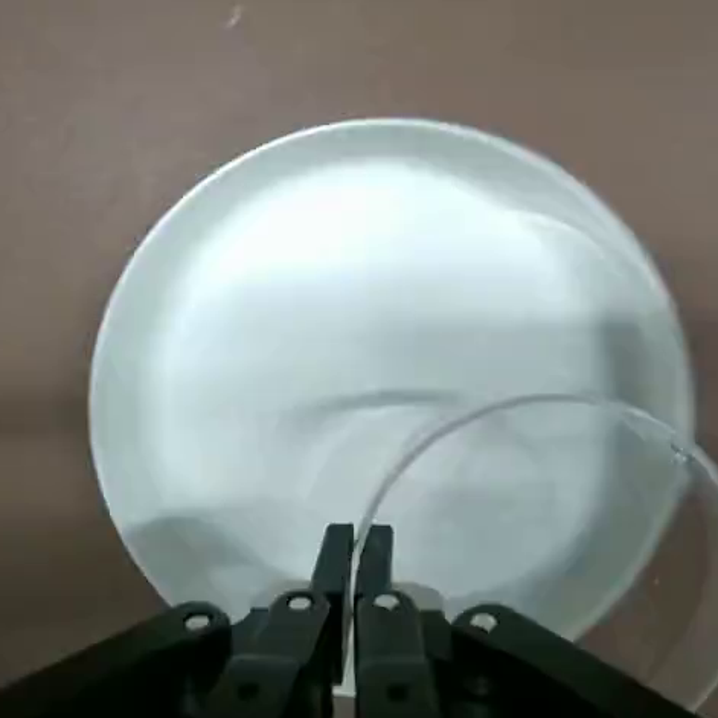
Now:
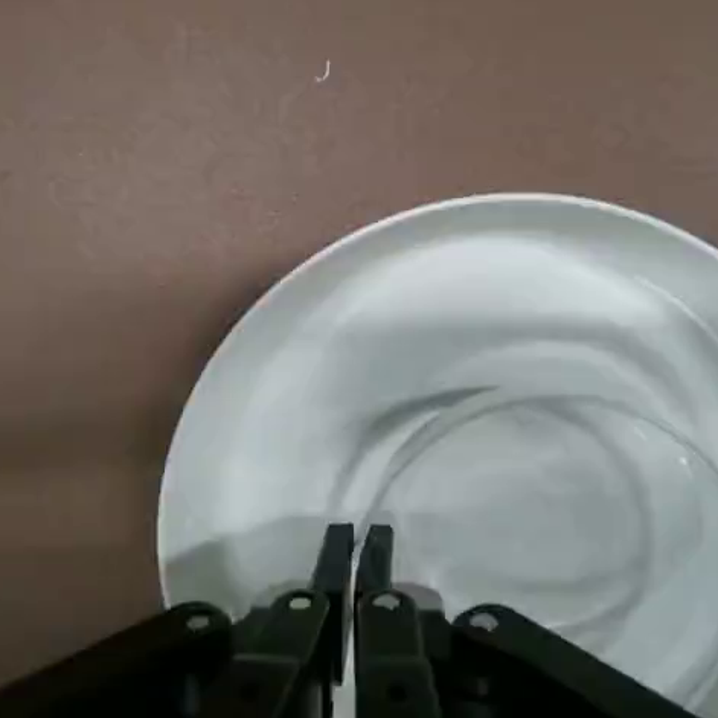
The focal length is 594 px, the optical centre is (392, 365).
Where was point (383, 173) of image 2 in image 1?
[293, 100]
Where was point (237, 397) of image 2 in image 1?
[167, 295]
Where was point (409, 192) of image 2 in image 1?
[316, 118]
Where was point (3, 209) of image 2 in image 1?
out of view
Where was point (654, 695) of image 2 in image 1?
on the gripper
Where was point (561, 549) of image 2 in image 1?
[454, 439]
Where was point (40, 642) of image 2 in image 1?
[5, 512]
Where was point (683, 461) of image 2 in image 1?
[560, 360]
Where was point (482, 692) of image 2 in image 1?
on the gripper
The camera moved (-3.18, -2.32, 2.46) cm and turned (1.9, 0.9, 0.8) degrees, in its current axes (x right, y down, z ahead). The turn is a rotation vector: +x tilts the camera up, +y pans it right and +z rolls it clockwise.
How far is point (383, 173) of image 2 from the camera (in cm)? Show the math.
Match in image 1: (293, 100)
Lens distortion: small
With the camera's turn undone = (293, 100) rotated by (-1.9, -0.9, -0.8) degrees = (281, 124)
Disparity in x = 281 - 383 = -102 px
Pixels from centre = 281 - 392 = -111 px
Depth = (focal length * move right - pixels from centre * move ahead) / disparity = (594 * (-3.18) - (-111) * 2.46) / (-102) = (-1888.92 - (-273.06)) / (-102) = -1615.86 / (-102) = 15.8 cm
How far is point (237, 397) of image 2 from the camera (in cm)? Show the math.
Match in image 1: (167, 295)
Lens distortion: small
With the camera's turn undone = (167, 295) rotated by (-1.9, -0.9, -0.8) degrees = (156, 318)
Disparity in x = 156 - 237 = -81 px
Pixels from centre = 156 - 392 = -236 px
Depth = (focal length * move right - pixels from centre * move ahead) / disparity = (594 * (-3.18) - (-236) * 2.46) / (-81) = (-1888.92 - (-580.56)) / (-81) = -1308.36 / (-81) = 16.2 cm
